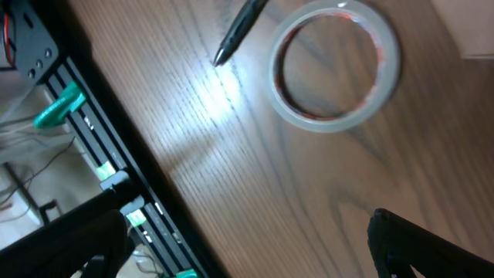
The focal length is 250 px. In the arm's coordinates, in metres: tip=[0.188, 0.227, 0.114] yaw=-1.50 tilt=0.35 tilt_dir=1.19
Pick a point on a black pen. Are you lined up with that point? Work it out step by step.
Black pen: pixel (244, 22)
Where the gripper would land: (293, 140)
Offset right in the image ≈ -0.043 m
Offset up in the image ≈ 0.093 m
Image right, in the arm's axes = (cos(yaw), sin(yaw)) = (cos(-1.50), sin(-1.50)) = (0.071, -0.997)
Image up, in the arm's axes = (-sin(yaw), cos(yaw)) = (0.997, 0.071)
Move = offset right · image right + offset up · image up = -0.043 · (0.071, -0.997) + 0.093 · (0.997, 0.071) = (0.090, 0.049) m
Target = tip + move = (0.188, 0.227) + (0.090, 0.049) = (0.278, 0.276) m
Length of the move = √(0.090² + 0.049²) = 0.102 m
Lined up (within 0.02 m)? 0.102 ≥ 0.02, so no
